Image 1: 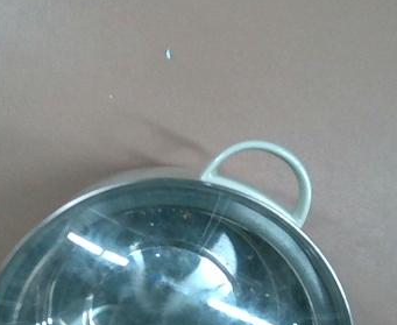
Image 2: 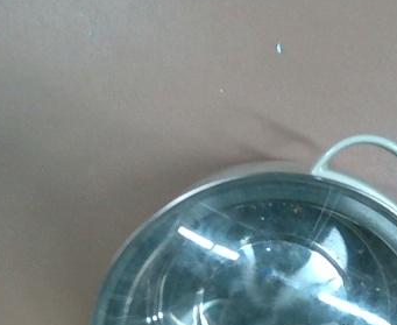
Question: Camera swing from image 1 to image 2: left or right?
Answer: Left.

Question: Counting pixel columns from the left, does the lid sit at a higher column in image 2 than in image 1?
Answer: Yes.

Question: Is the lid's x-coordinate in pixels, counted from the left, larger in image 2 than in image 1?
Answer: Yes.

